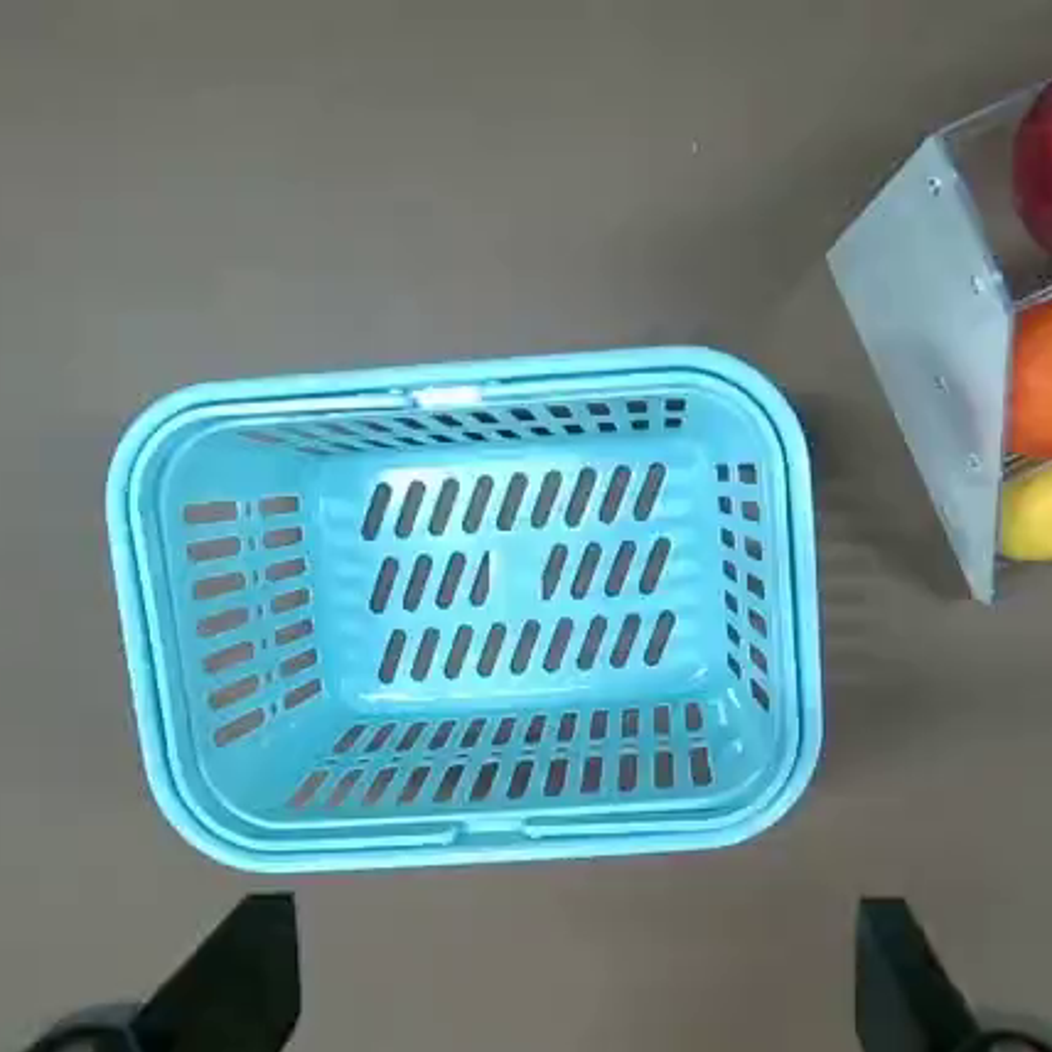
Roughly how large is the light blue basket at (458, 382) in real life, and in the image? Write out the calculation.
True size ≈ 32.2 cm
Edge pixels: (124, 641), (818, 588)
Apparent size = √((818 − 124)² + (641 − 588)²) = 696 px
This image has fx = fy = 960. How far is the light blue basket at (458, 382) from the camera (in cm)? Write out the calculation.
Depth = focal length × true size / apparent size = 960 × 32.2 / 696 = 44.4 cm
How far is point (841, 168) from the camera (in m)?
0.576
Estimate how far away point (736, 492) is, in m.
0.510
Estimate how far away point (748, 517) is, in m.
0.510
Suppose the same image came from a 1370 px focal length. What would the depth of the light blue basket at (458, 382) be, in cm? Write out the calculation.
Depth = focal length × true size / apparent size = 1370 × 32.2 / 696 = 63.4 cm
